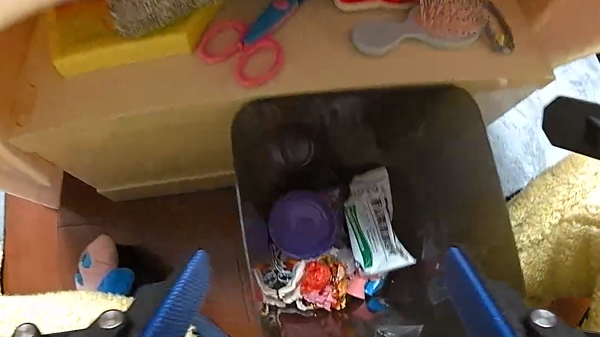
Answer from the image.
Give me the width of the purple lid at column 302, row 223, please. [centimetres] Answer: 7.8 cm
